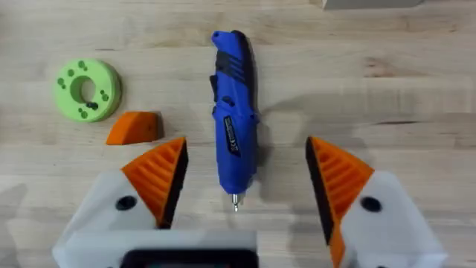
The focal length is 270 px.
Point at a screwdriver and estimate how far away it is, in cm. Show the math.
Position in the image: (232, 111)
Edges: (230, 31), (239, 199)
Span in the image = √((239 − 230)² + (199 − 31)²) = 168 px
True span ≈ 21.4 cm
Depth = focal length × true span / span in the image = 270 × 21.4 / 168 = 34.4 cm
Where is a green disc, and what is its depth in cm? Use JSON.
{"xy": [88, 90], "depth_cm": 39.0}
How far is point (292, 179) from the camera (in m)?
0.361
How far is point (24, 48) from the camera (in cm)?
40.1
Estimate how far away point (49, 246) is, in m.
0.403
